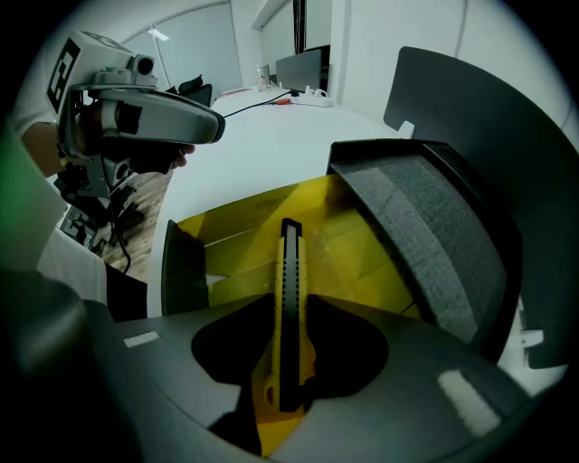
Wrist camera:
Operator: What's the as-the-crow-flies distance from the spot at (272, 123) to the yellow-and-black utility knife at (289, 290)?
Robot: approx. 41.7 cm
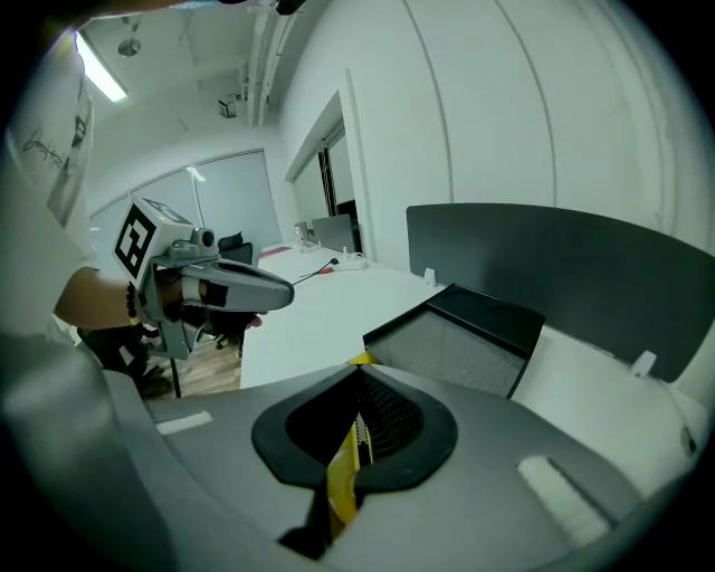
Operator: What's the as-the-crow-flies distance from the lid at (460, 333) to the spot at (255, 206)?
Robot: approx. 312.2 cm
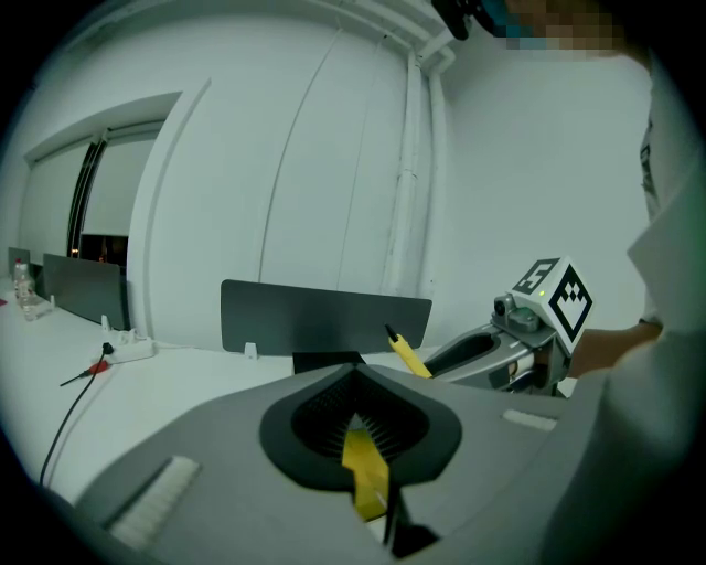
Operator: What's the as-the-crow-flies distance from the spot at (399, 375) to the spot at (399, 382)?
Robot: approx. 1.0 cm
